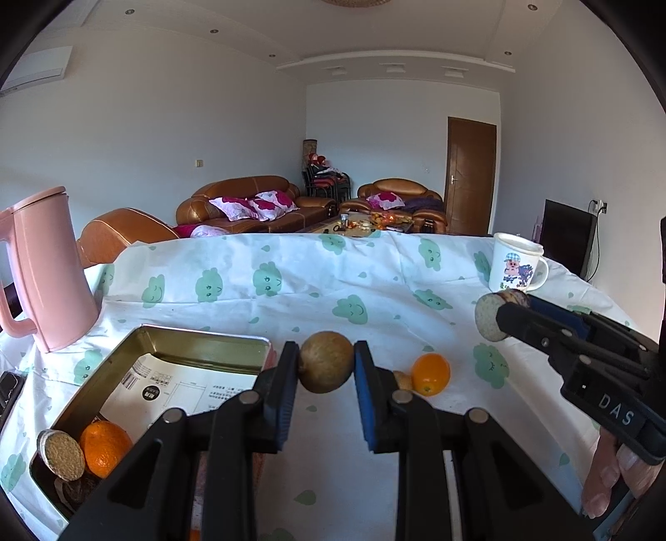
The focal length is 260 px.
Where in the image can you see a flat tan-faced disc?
(60, 454)

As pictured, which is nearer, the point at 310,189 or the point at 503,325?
the point at 503,325

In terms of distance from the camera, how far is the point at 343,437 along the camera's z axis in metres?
0.16

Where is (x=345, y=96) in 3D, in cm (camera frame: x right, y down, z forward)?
(35.3, -342.6, 369.1)

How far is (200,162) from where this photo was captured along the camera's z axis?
2410 mm

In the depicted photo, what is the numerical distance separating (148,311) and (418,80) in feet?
16.19

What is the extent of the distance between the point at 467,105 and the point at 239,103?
3.64 m

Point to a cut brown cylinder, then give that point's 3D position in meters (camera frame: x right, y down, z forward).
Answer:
(491,316), at (0.105, 0.020, 0.136)

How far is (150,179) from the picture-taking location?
74.81 inches

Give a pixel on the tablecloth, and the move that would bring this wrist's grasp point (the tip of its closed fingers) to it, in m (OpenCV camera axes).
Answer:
(291, 300), offset (-0.047, -0.014, 0.214)

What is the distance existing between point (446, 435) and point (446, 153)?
459.2 cm

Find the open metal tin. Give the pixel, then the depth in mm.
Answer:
(200, 338), 204 mm

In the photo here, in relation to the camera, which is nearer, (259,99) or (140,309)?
(140,309)

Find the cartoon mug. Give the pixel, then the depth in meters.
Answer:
(515, 268), 0.327 meters

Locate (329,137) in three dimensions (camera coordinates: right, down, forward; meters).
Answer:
(0.074, -2.700, 4.110)

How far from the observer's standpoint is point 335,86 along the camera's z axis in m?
3.66

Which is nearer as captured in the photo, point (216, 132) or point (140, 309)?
point (140, 309)

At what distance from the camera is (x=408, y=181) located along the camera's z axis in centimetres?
368.1

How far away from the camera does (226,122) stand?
2.58 meters

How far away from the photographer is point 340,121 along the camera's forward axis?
3.92 meters

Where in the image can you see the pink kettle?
(45, 270)

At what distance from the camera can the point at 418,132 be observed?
3.55m

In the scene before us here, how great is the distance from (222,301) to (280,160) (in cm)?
400.2
